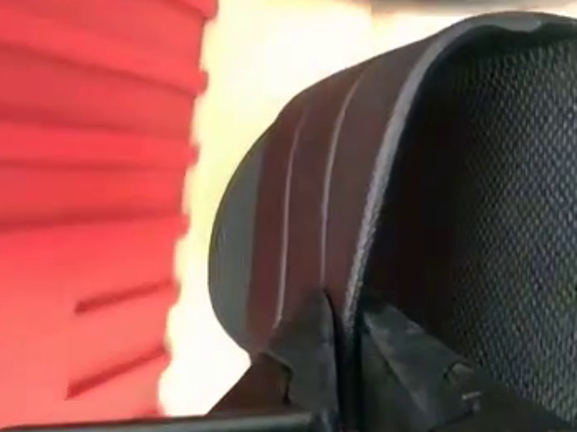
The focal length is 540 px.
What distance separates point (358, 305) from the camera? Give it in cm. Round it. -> 9 cm
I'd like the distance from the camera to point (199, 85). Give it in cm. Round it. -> 22 cm
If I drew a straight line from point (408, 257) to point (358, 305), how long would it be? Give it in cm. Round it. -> 7 cm
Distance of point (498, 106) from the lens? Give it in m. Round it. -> 0.15 m
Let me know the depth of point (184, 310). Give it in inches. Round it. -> 10 in
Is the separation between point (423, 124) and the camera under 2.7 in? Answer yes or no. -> no
